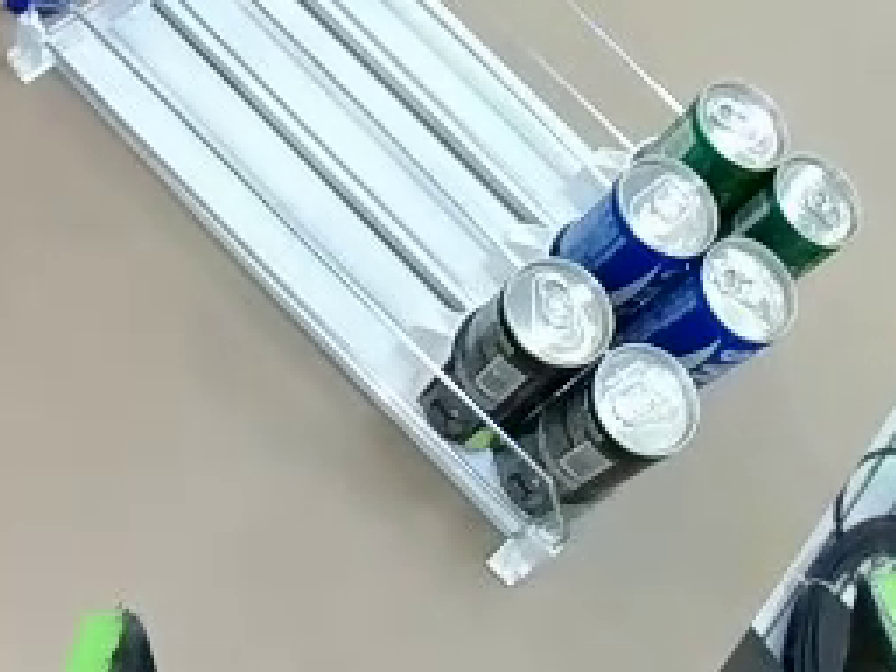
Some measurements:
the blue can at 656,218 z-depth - 56cm
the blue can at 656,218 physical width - 7cm
